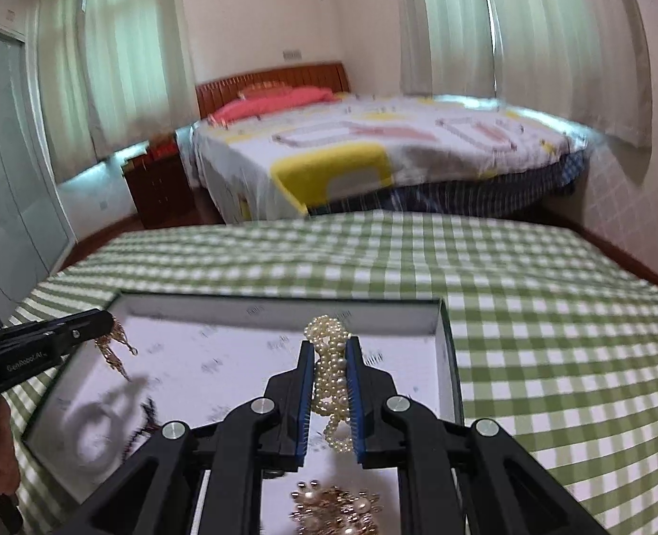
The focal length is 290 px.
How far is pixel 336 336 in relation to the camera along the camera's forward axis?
0.431ft

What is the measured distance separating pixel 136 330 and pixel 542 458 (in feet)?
1.235

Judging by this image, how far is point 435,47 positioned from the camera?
1305mm

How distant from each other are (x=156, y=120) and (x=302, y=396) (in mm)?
2478

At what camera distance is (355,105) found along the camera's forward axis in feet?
4.511

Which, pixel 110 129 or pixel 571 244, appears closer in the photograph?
pixel 571 244

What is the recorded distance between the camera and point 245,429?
6.3 cm

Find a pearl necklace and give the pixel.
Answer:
(330,380)

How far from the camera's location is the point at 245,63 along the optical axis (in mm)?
1984

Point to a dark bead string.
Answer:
(145, 420)

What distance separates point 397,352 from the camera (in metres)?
0.207

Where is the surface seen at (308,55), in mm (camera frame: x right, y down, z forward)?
(-190, -1980, 2175)

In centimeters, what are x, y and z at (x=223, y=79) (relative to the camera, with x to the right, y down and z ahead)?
(-86.5, -155.9, 191.5)

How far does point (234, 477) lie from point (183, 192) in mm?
2223

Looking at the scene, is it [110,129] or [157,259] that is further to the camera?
[110,129]

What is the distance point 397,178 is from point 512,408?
0.452 metres

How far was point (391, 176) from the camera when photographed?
51.2 centimetres

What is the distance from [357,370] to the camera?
0.304 ft

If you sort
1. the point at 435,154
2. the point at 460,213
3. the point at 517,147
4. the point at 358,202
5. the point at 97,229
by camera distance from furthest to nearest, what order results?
the point at 97,229, the point at 517,147, the point at 460,213, the point at 435,154, the point at 358,202
